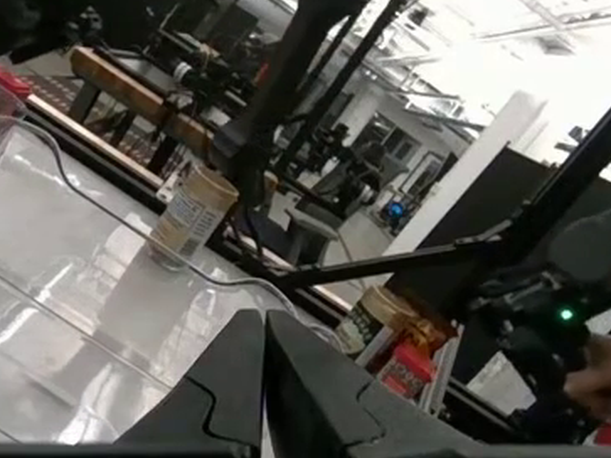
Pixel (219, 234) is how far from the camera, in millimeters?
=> 768 millimeters
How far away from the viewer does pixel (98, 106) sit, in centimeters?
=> 187.3 centimeters
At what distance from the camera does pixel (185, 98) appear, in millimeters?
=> 1872 millimeters
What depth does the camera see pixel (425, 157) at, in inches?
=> 185.4 inches
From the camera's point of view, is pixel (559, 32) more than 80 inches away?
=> yes
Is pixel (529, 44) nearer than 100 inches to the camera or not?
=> no
